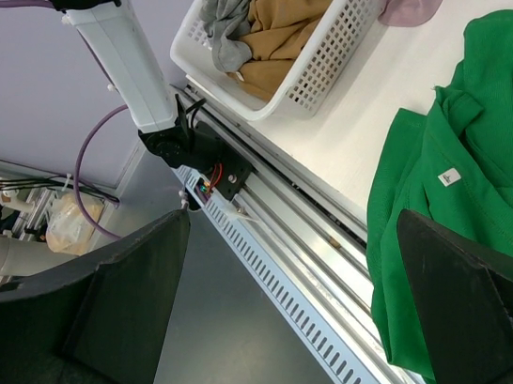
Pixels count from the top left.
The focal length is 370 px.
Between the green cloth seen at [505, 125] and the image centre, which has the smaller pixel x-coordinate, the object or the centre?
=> the centre
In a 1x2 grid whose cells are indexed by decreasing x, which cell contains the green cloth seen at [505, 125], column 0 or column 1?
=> column 0
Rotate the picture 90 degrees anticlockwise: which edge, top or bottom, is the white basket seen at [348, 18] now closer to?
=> top
